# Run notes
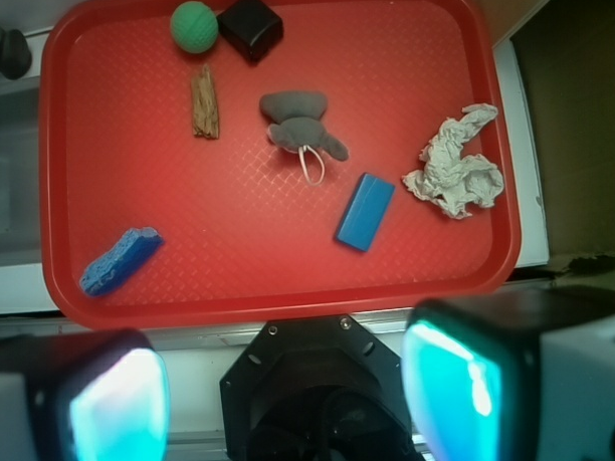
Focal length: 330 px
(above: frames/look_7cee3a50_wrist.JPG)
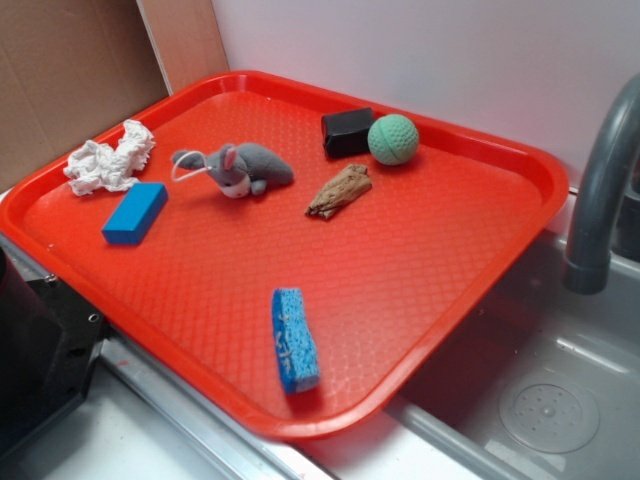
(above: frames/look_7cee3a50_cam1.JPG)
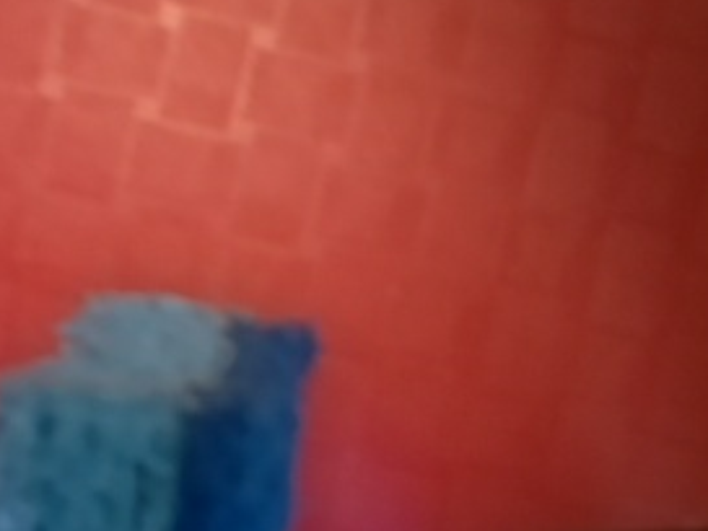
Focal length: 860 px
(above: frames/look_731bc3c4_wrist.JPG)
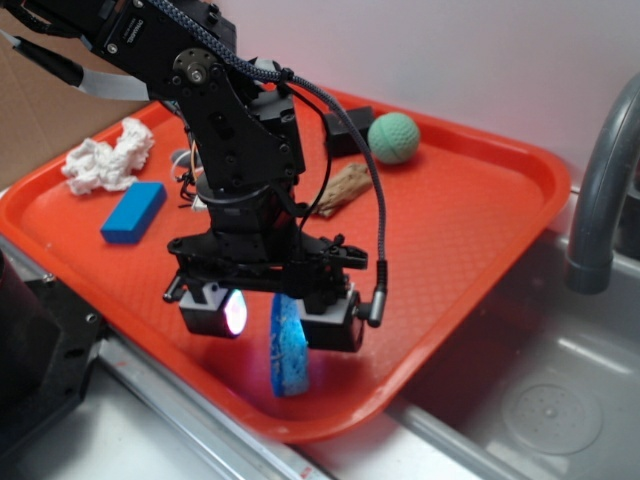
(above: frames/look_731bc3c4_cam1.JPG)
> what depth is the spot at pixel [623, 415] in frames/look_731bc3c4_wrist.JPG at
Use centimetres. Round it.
8 cm
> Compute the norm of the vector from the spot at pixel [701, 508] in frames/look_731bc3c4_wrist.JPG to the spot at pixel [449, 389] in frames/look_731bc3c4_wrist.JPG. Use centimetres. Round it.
3 cm
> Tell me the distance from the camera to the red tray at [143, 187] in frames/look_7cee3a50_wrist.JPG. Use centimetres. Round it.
28 cm
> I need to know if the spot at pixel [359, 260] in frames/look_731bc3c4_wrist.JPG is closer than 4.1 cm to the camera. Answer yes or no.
no
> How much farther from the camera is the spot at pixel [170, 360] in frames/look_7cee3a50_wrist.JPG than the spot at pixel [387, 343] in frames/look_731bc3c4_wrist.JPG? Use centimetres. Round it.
19 cm
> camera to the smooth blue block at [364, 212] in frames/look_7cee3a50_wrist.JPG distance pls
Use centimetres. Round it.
27 cm
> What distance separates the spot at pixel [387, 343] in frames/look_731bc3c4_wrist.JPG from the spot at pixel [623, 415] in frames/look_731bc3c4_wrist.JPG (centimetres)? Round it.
2 cm
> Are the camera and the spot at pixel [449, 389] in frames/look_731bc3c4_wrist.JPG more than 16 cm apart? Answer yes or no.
no
